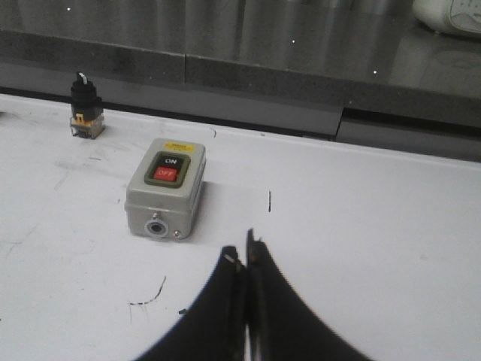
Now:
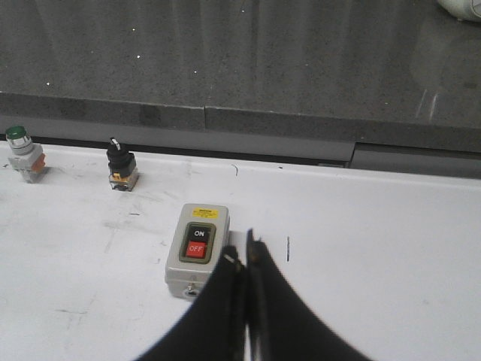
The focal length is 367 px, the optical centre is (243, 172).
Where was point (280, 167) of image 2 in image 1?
[262, 134]
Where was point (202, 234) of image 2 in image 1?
[174, 162]
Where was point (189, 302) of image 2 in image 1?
[152, 242]
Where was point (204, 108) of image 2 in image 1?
[184, 56]
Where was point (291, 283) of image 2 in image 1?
[272, 231]
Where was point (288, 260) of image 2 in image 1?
[269, 211]
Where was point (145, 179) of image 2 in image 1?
[111, 131]
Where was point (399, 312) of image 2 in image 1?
[394, 264]
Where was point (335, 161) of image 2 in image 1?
[320, 133]
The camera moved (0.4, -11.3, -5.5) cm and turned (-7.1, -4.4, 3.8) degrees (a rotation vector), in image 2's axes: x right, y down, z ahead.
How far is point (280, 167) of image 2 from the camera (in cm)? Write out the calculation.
Same point in image 1: (262, 134)
Lens distortion: small
Corrected for the turn = (262, 134) rotated by (7.1, 4.4, -3.8) degrees = (287, 85)
Shift in y = 85 − 167 = -82 px
Pixels from centre = 85 − 172 = -87 px
Depth = (focal length × move down − pixels from centre × move ahead) ÷ shift = (367 × (-11.3) − (-87) × (-5.5)) ÷ (-82) = (-4147.1 − 478.5) ÷ (-82) = -4625.6 ÷ (-82) = 56.4 cm
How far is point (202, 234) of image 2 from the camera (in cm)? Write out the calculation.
Same point in image 1: (174, 162)
Lens distortion: small
Corrected for the turn = (174, 162) rotated by (7.1, 4.4, -3.8) degrees = (200, 120)
Shift in y = 120 − 234 = -114 px
Pixels from centre = 120 − 172 = -52 px
Depth = (focal length × move down − pixels from centre × move ahead) ÷ shift = (367 × (-11.3) − (-52) × (-5.5)) ÷ (-114) = (-4147.1 − 286) ÷ (-114) = -4433.1 ÷ (-114) = 38.9 cm
